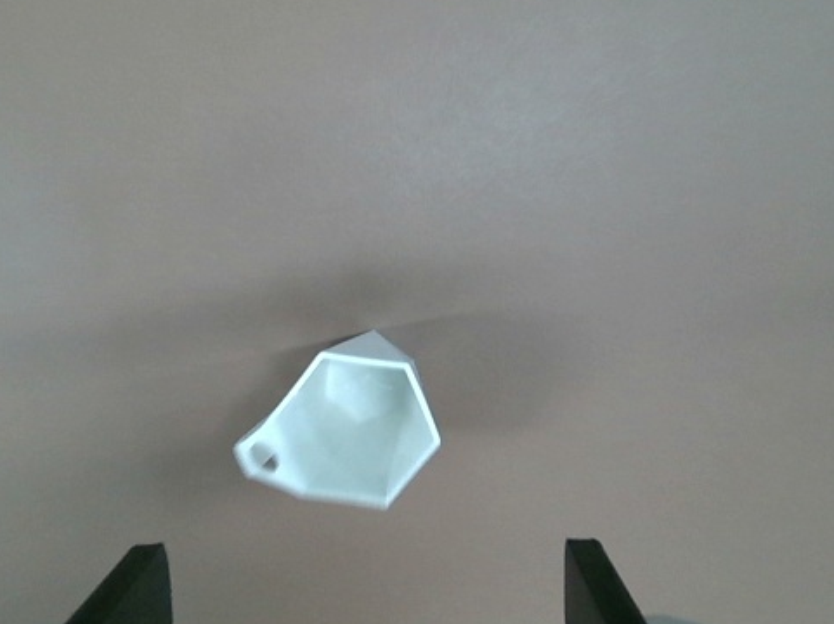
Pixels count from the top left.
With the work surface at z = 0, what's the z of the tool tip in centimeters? The fingertips are 26.2cm off the work surface.
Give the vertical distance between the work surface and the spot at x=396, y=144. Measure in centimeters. Measured up from the work surface, the spot at x=396, y=144 is at 0.0cm.
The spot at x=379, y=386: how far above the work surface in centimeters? Measured up from the work surface, the spot at x=379, y=386 is at 1.6cm.
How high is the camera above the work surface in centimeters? The lens's height over the work surface is 41.2cm.
